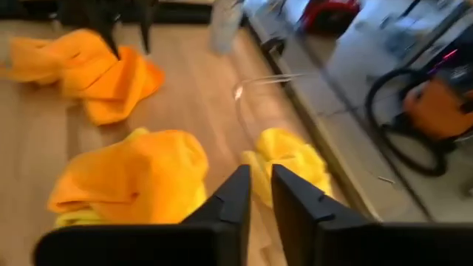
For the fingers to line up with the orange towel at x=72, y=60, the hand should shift 26 cm to the left.
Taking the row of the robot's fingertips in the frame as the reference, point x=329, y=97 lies above it.
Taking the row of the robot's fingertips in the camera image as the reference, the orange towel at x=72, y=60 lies above it.
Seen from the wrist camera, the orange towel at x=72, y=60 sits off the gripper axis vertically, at 3 cm up.
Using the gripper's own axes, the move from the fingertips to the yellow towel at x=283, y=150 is 6 cm to the right, 11 cm down and 27 cm forward.
